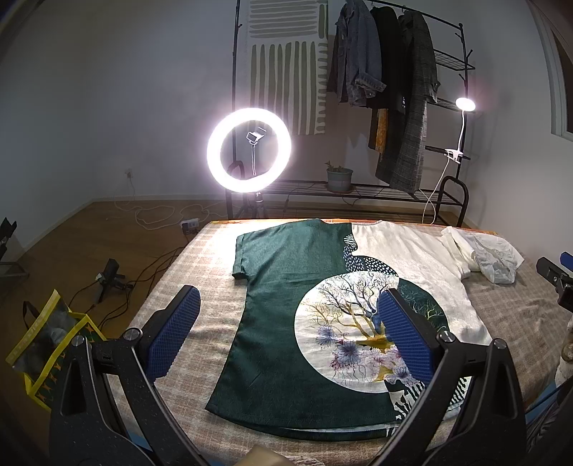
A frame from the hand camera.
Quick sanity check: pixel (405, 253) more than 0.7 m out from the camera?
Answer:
No.
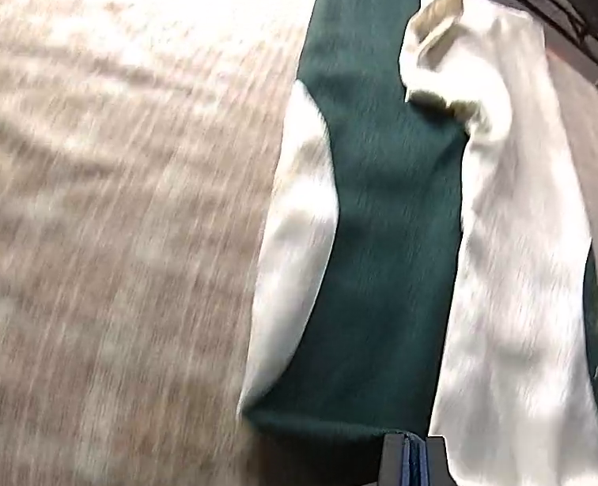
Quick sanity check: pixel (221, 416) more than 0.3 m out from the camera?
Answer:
No.
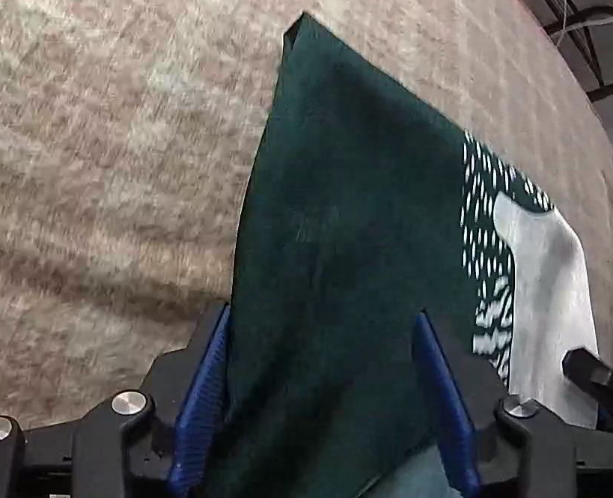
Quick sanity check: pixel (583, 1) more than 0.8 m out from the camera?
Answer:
Yes.
